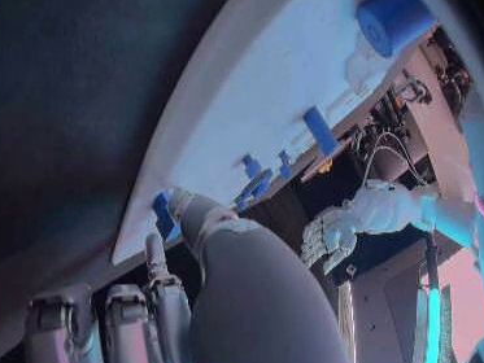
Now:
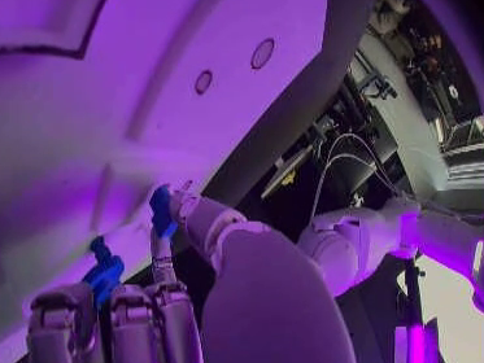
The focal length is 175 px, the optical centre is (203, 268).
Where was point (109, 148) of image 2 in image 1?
[322, 111]
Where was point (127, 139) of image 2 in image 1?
[325, 111]
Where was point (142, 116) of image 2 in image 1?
[333, 105]
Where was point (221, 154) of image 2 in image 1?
hidden
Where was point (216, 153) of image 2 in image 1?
hidden
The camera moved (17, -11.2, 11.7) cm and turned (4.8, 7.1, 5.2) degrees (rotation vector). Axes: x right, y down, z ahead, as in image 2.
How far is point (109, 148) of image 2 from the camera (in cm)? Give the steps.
In image 1: (322, 111)
Lens distortion: too large to triangulate
Depth ≈ 7.7 cm
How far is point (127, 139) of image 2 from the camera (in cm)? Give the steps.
In image 1: (325, 111)
Lens distortion: too large to triangulate
Depth ≈ 8.1 cm
